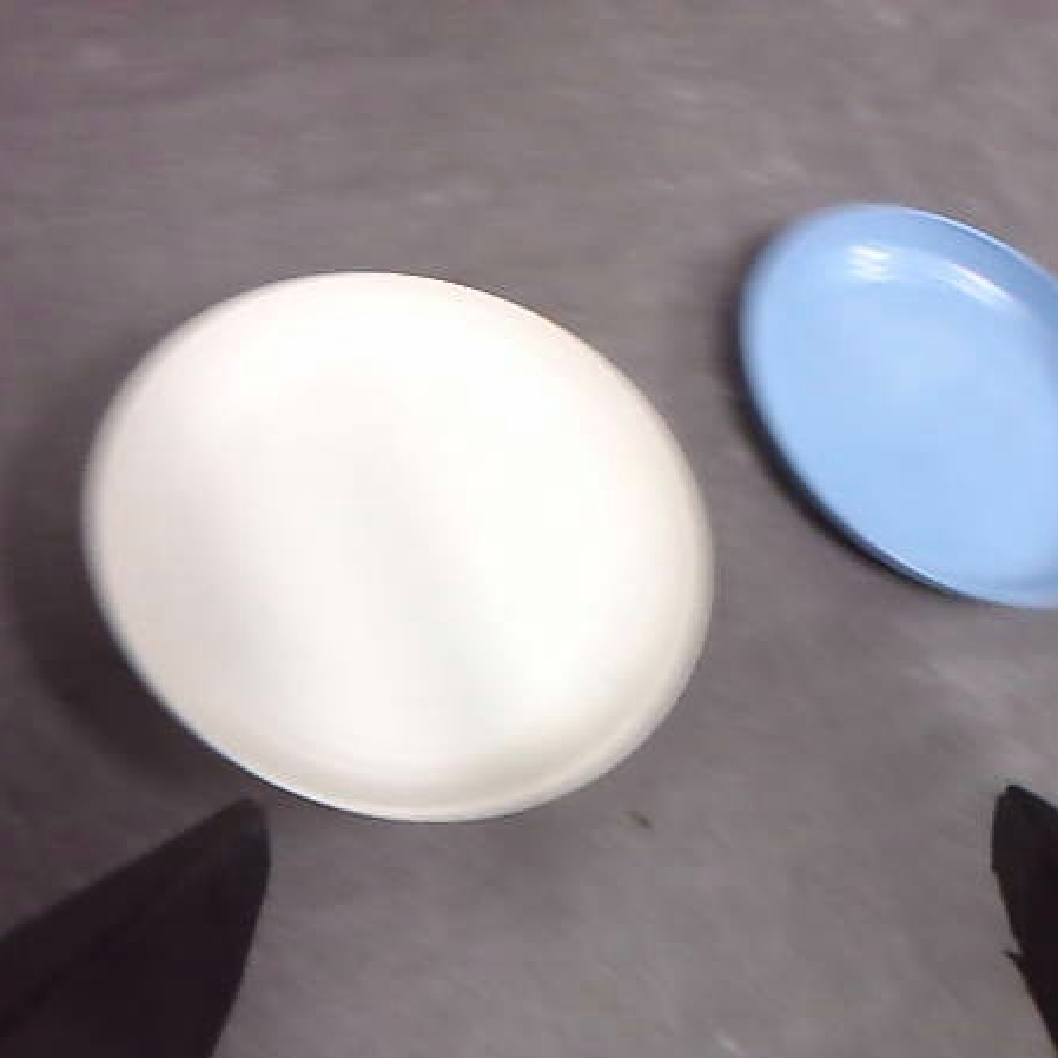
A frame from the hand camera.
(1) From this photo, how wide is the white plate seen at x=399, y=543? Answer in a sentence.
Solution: I'd say 8.3 inches.
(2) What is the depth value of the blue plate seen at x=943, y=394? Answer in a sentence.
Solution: It's about 19.5 inches away.
